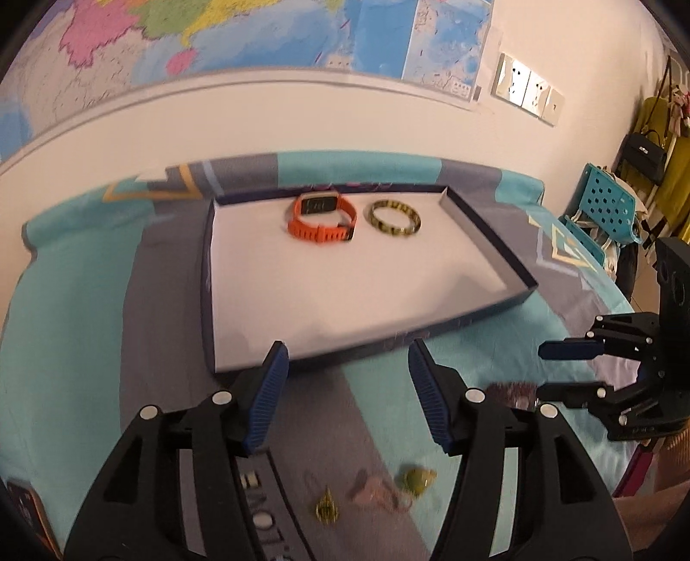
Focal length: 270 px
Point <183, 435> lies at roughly 59 mm from the camera.
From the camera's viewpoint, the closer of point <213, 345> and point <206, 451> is point <206, 451>.
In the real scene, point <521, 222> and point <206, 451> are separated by 480 mm, point to point.
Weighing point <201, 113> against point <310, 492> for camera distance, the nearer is point <310, 492>.
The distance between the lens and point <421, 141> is 358 mm.
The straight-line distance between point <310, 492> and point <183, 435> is 97 mm.
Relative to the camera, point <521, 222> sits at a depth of 371 mm.
